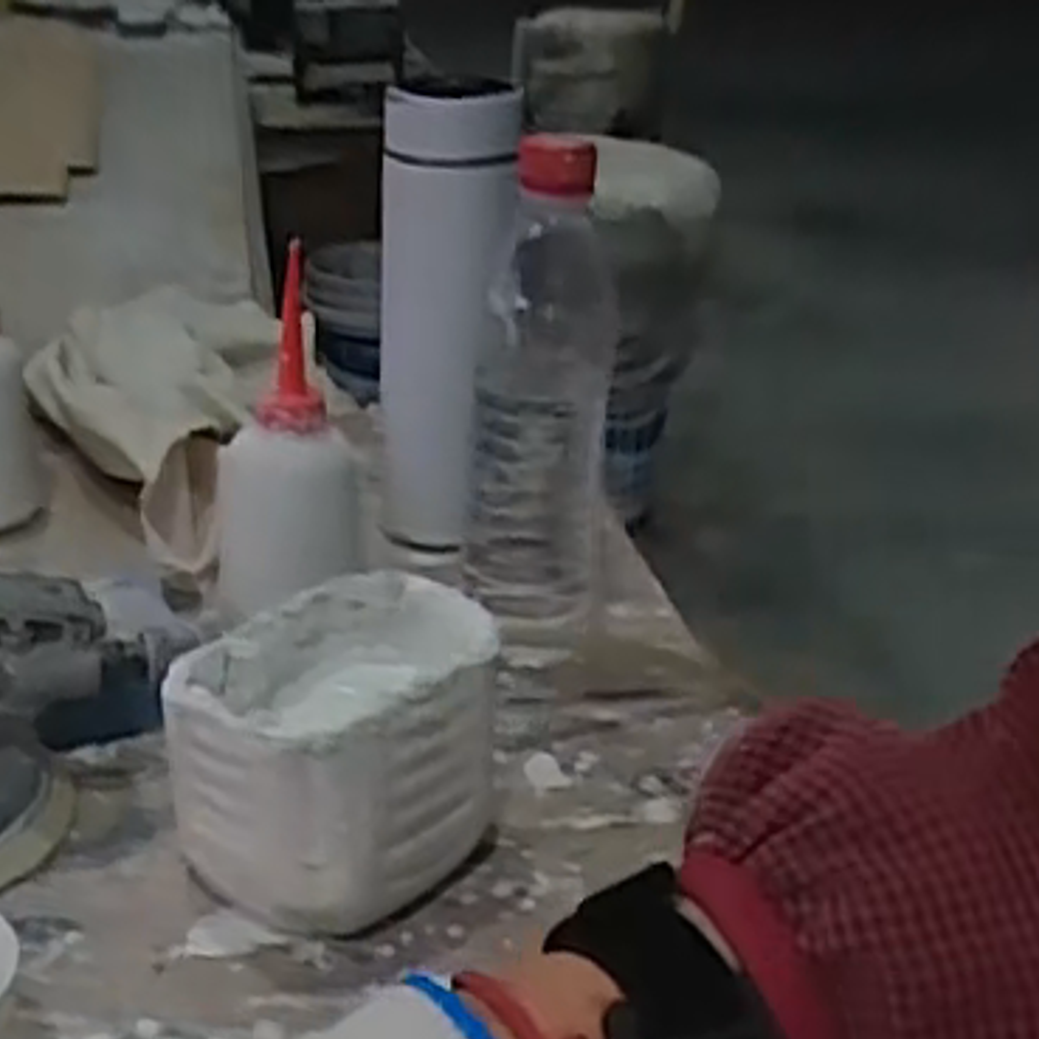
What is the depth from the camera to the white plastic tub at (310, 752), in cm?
54.1
